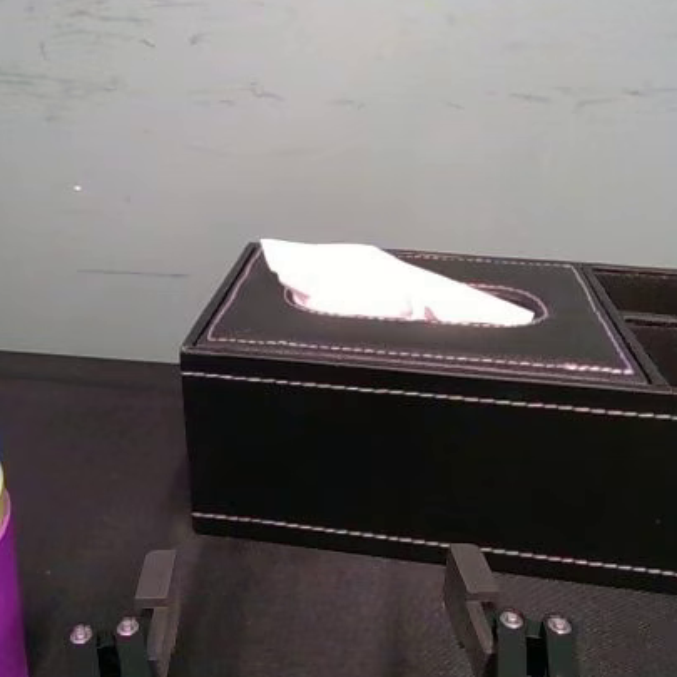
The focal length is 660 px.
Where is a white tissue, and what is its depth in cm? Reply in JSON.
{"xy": [333, 278], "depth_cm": 28.8}
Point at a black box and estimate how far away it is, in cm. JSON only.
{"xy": [604, 442], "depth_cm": 23.8}
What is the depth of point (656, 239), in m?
0.592
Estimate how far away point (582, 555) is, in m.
0.266
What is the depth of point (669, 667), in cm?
23.9
